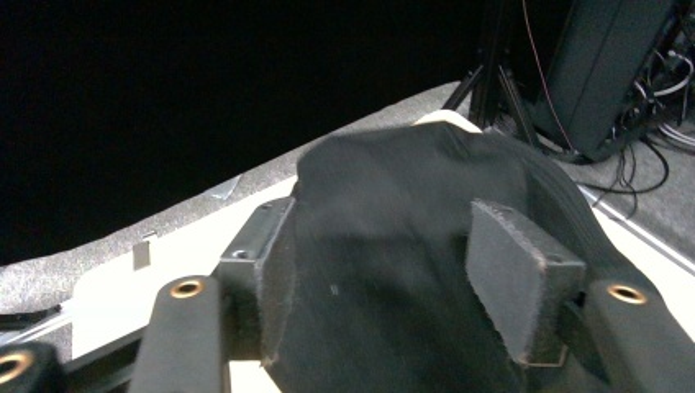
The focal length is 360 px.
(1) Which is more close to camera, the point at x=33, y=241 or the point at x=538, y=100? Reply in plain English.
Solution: The nearer one is the point at x=33, y=241.
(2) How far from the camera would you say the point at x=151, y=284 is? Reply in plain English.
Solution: It's about 433 mm away.
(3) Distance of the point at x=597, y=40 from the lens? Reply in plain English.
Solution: 1091 mm, roughly.
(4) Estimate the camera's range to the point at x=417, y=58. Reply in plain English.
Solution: The camera is 1273 mm from the point at x=417, y=58.
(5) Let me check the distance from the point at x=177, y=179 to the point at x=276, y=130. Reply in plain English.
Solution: Around 343 mm.
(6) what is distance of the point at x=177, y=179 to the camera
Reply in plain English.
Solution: Depth: 1105 mm.
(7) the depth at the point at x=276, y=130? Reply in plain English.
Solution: The point at x=276, y=130 sits about 1176 mm away.
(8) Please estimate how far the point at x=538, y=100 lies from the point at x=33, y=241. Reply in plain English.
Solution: Around 1733 mm, point to point.
